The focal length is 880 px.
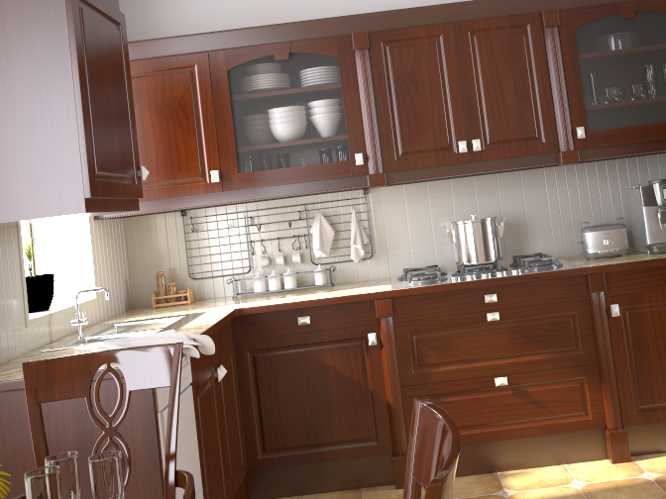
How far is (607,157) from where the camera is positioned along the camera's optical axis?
12.5ft

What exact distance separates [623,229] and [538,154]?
53 centimetres

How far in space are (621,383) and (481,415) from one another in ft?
1.98

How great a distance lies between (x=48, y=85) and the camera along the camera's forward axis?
2548 mm

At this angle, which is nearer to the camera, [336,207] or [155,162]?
[155,162]

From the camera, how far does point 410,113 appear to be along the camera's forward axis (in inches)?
151

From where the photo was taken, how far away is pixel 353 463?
3.83m

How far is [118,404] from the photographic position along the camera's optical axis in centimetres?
193

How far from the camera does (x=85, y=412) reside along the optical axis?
8.43 ft

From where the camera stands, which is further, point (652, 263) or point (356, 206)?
point (356, 206)

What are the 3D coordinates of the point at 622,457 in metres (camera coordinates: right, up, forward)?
(1.20, -0.85, 3.69)

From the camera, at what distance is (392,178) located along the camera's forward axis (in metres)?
3.86

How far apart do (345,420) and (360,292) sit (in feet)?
1.75

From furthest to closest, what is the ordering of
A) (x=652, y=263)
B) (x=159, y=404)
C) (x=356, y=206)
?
1. (x=356, y=206)
2. (x=652, y=263)
3. (x=159, y=404)

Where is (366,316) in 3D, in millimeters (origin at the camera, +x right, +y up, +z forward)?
(142, -279, 3766)

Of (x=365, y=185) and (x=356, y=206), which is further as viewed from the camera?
(x=356, y=206)

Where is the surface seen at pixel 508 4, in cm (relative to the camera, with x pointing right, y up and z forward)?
(78, 109, 378)

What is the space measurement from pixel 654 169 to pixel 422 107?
127 centimetres

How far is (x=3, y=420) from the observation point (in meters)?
2.59

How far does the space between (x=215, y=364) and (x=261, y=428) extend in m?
0.54

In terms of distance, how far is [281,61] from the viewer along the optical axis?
3.85m

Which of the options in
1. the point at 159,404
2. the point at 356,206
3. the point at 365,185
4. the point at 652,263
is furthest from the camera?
the point at 356,206

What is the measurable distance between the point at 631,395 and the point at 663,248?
65 cm
